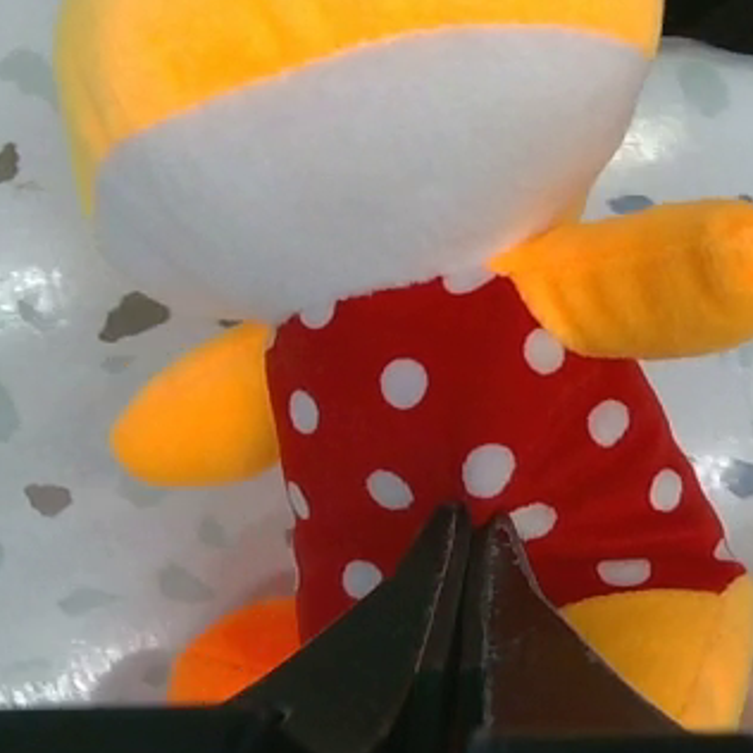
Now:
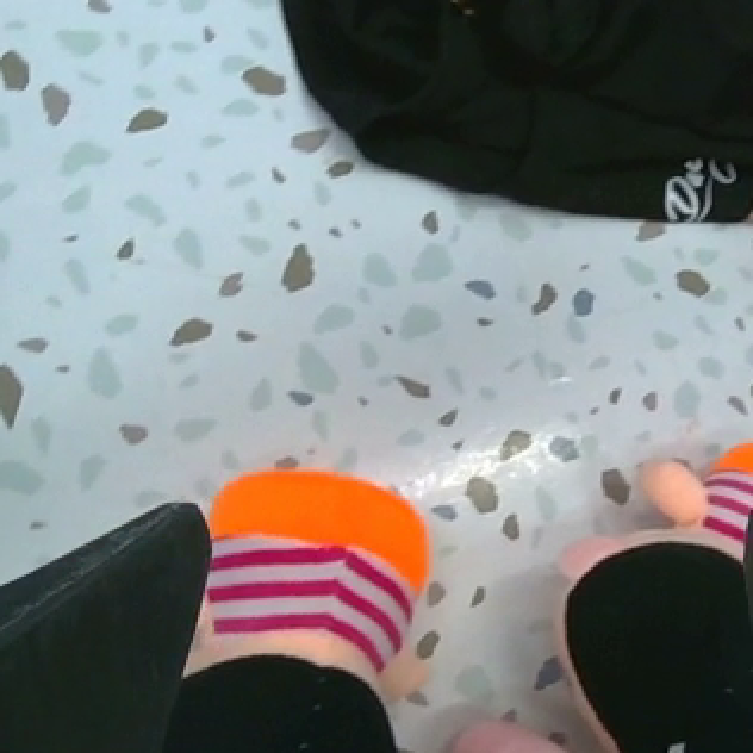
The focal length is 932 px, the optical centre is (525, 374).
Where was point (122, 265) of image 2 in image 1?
[4, 194]
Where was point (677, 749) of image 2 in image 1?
out of view
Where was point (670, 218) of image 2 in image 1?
out of view
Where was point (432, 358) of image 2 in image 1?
hidden
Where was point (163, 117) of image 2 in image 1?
out of view
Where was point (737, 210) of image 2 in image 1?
out of view
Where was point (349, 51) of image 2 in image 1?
out of view
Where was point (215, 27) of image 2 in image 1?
out of view
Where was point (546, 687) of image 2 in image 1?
out of view
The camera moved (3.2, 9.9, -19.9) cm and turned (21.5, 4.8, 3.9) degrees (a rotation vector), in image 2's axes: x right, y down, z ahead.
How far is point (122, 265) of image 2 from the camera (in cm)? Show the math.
In image 1: (4, 194)
Lens distortion: small
With the camera's turn undone = (4, 194) rotated by (-21.5, -4.8, -3.9) degrees = (-107, 589)
Disparity in y = 589 - 265 = 324 px
Pixels from centre = 589 - 374 = 215 px
Depth = (focal length · move down - pixels from centre · move ahead) / disparity = (932 · 9.9 - 215 · (-19.9)) / 324 = (9226.8 - (-4278.5)) / 324 = 13505.3 / 324 = 41.7 cm
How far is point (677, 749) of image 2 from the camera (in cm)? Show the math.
In image 1: out of view, so can't triangulate
Estimated depth ≈ 35.3 cm
